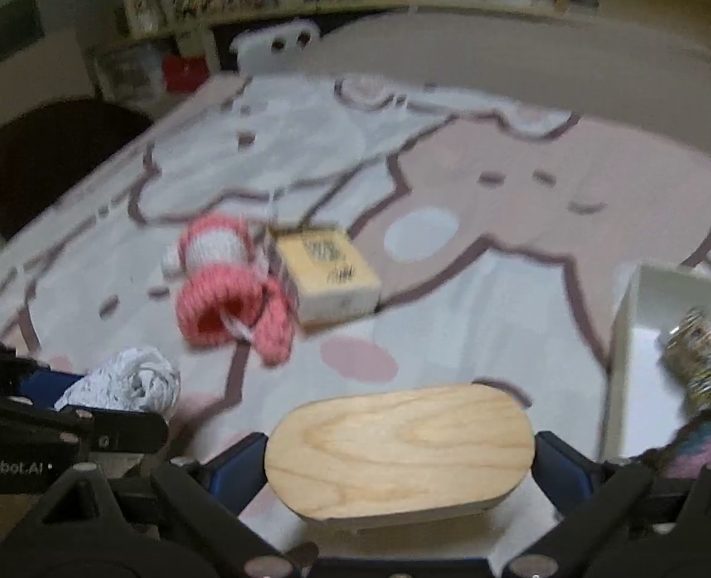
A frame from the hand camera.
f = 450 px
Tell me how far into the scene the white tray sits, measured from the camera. 19.3 centimeters.
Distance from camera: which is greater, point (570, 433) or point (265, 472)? Point (570, 433).
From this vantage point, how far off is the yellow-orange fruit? I don't see the yellow-orange fruit anywhere in the frame.
